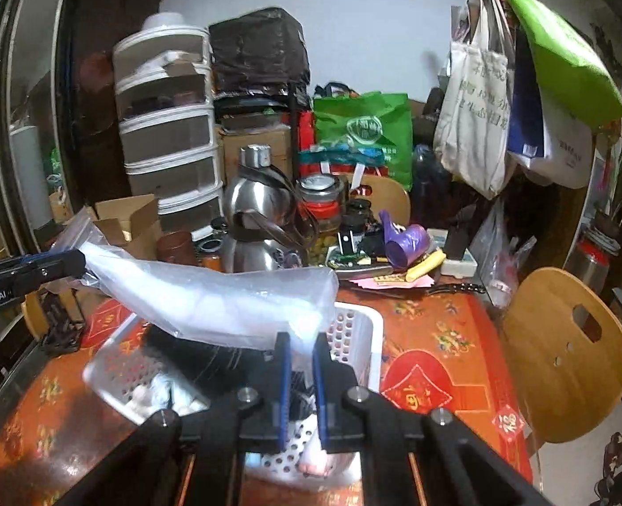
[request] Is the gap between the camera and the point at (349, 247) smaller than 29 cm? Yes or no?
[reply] no
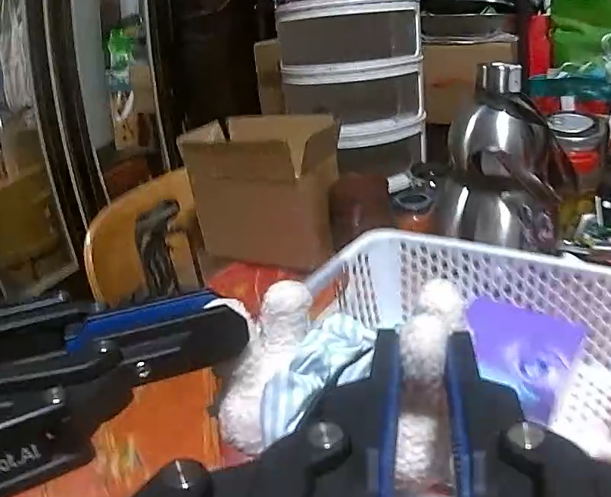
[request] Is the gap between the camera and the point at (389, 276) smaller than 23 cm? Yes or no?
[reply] no
